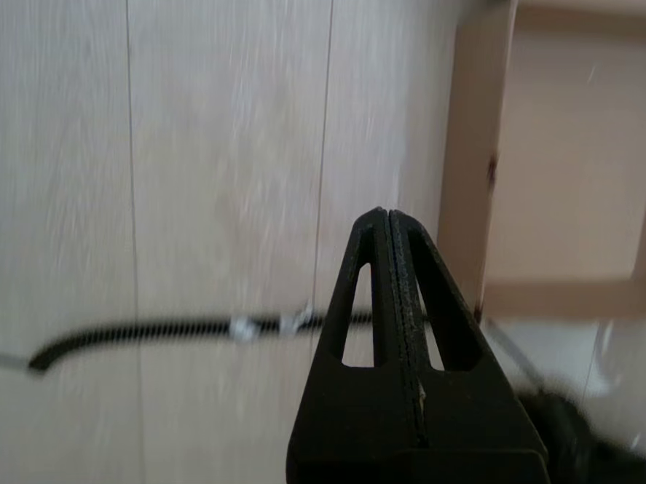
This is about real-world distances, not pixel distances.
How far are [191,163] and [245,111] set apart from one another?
0.271 feet

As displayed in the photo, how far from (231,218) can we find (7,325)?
27.9 centimetres

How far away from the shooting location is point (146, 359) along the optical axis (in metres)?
0.584

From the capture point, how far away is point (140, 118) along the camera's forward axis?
1.700 feet

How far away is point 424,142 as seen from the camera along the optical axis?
1.847 feet

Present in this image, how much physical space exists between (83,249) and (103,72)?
19.2cm

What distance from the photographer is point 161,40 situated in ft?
1.644

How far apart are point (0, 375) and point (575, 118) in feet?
2.448

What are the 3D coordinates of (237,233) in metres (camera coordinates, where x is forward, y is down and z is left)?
(0.562, -0.010, 0.101)

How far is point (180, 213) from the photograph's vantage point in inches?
21.58

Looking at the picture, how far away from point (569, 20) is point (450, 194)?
21.8 cm

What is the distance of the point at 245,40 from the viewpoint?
51.1 centimetres

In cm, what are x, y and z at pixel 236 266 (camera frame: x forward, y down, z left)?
(57.1, 2.9, 10.4)

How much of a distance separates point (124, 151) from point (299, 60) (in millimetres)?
212

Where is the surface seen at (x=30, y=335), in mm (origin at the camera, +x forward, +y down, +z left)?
(561, 108, 337)

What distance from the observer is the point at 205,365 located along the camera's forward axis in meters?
0.594

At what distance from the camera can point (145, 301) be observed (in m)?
0.568

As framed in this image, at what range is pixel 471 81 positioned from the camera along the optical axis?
49.0cm
